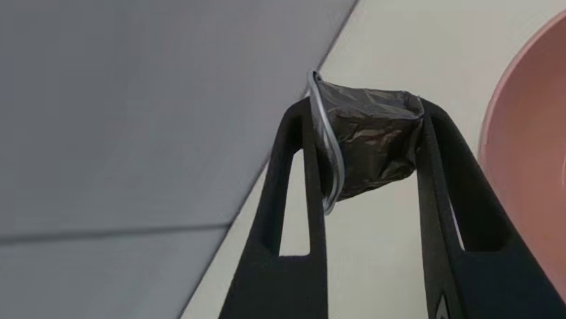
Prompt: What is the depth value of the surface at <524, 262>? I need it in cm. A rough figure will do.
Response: Approx. 7 cm

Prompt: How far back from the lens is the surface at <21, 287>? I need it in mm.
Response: Approx. 234 mm

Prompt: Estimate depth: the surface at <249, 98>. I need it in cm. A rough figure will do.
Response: Approx. 27 cm

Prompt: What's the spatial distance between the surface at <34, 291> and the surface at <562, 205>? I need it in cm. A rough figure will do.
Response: Approx. 26 cm

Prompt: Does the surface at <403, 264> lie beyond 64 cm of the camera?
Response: No

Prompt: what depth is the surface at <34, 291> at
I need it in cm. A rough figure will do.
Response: Approx. 24 cm

